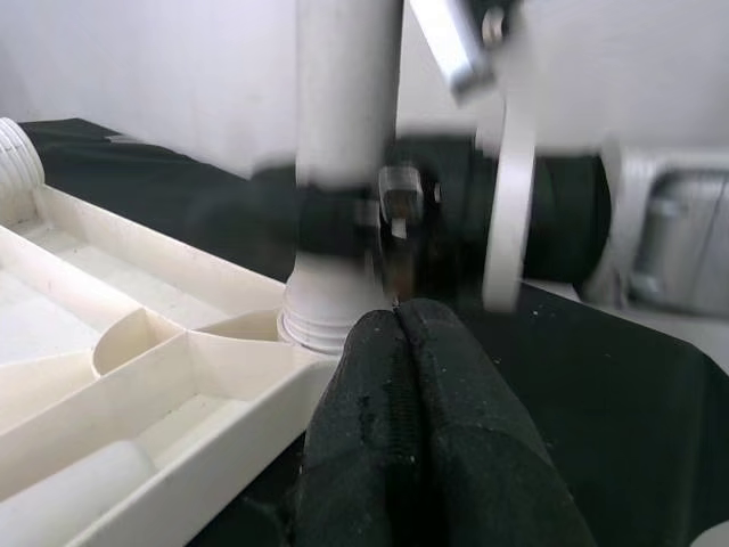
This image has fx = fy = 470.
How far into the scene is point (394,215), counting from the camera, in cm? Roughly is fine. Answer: The depth is 14 centimetres.
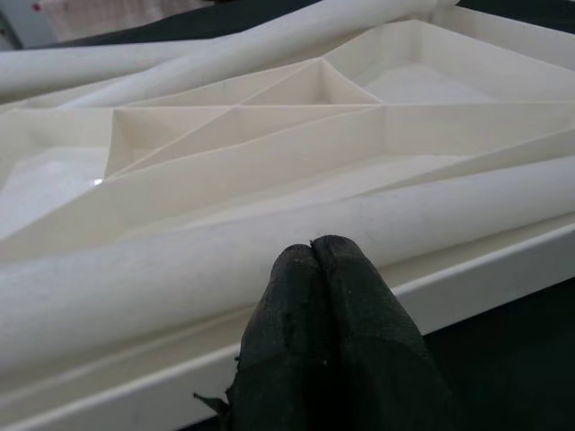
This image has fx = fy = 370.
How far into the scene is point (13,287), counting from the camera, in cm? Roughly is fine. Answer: The depth is 11 centimetres.
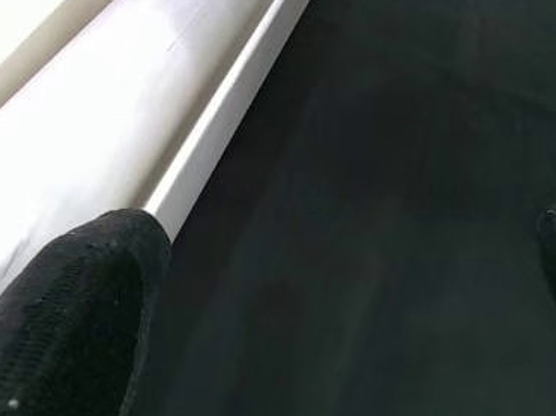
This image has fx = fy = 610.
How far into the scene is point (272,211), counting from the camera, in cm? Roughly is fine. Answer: The depth is 21 centimetres.
